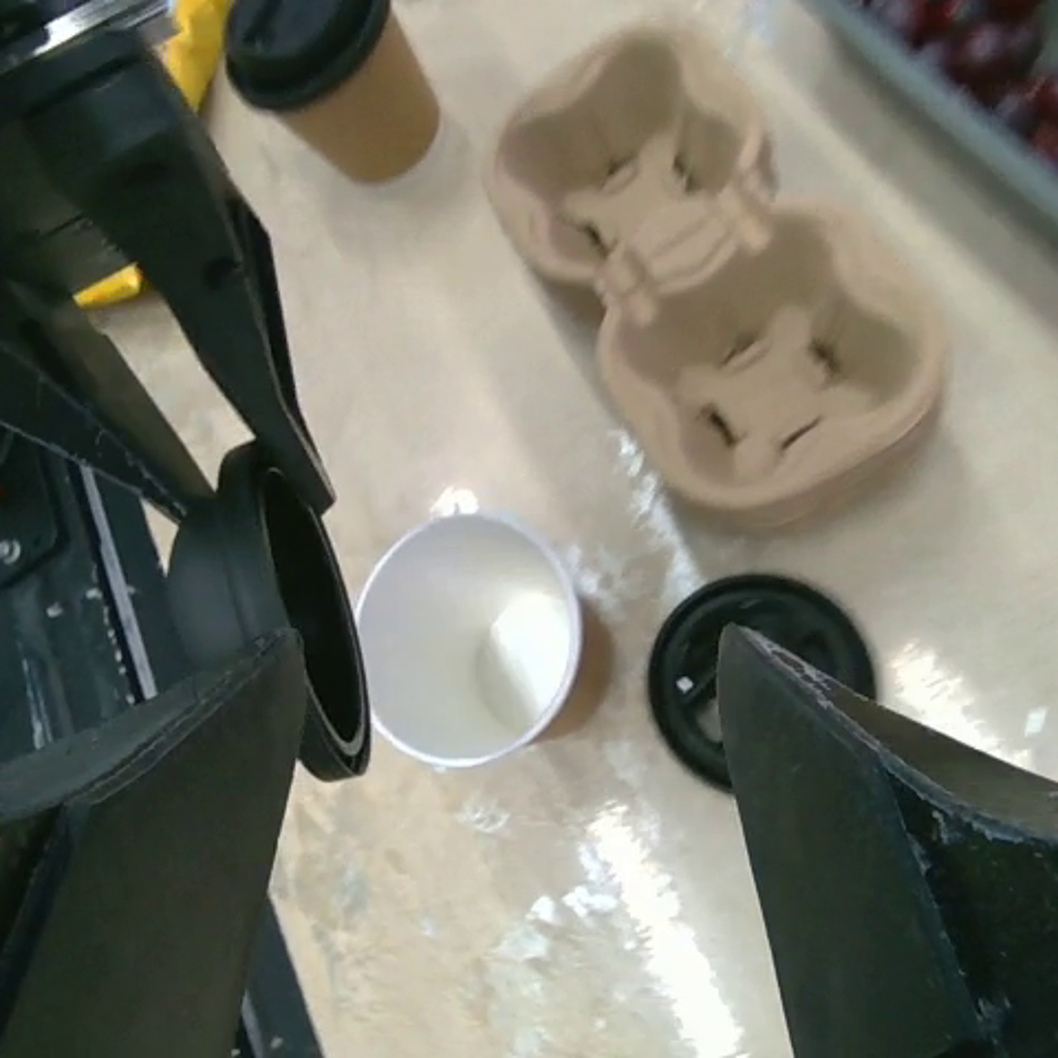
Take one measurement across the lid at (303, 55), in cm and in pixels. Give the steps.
Real size ≈ 6.6 cm
Opposite edges: (228, 55), (369, 55)
Size in the image = 369 − 228 = 141 px
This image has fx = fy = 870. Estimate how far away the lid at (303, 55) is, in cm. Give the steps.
Depth = focal length × real size ÷ size in the image = 870 × 6.6 ÷ 141 = 40.7 cm
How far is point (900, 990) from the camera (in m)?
0.08
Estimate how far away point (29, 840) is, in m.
0.07
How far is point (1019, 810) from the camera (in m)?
0.07
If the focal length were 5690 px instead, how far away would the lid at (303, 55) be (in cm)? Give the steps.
Depth = focal length × real size ÷ size in the image = 5690 × 6.6 ÷ 141 = 266.3 cm
